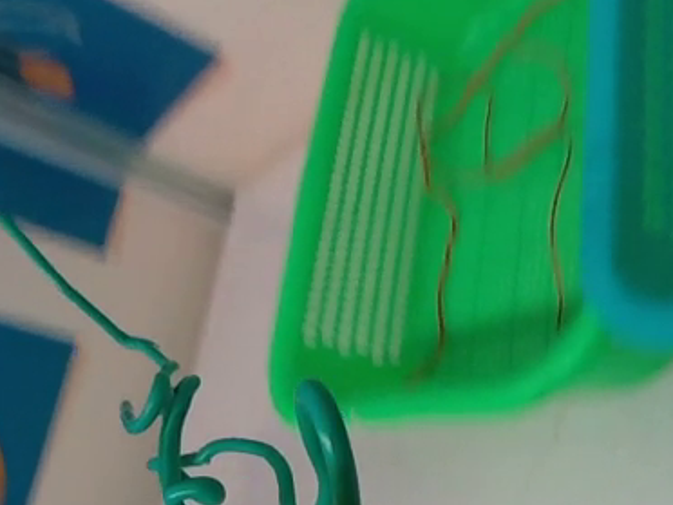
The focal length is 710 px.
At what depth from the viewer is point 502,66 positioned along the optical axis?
0.513 meters

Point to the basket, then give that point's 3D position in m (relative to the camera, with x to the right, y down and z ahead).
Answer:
(379, 212), at (0.030, -0.027, 0.498)

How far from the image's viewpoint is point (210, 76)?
2.448 feet

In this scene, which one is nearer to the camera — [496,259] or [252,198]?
[496,259]

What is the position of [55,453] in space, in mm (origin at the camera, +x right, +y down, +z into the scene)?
(-315, 225, 784)

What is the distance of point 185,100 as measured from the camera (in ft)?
2.600

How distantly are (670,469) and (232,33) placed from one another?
1.768ft

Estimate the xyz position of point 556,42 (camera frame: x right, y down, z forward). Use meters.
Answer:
(0.144, -0.136, 0.470)

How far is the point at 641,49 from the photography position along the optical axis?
0.893ft

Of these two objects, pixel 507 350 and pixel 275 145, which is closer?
pixel 507 350

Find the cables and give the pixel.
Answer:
(529, 151)

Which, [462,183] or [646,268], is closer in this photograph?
[646,268]

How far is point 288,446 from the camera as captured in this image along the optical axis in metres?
0.591

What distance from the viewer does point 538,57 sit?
18.89 inches

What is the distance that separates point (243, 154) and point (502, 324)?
52.9 cm

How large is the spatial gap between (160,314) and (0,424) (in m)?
0.224

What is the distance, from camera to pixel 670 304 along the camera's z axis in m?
0.209

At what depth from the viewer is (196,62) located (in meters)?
0.729

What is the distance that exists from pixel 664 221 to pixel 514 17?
1.029ft
